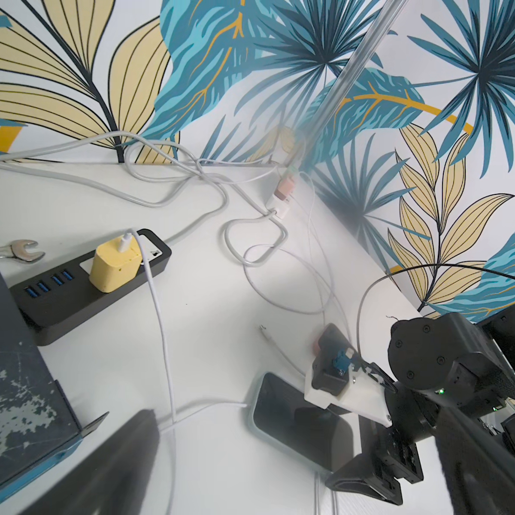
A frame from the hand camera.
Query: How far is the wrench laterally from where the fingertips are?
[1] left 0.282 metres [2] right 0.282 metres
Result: [1] left 0.282 metres
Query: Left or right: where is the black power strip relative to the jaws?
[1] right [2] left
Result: [2] left
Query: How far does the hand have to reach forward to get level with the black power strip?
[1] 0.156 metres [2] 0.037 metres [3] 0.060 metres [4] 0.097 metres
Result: [1] 0.156 metres
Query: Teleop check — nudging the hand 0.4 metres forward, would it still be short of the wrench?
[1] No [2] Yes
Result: [1] No
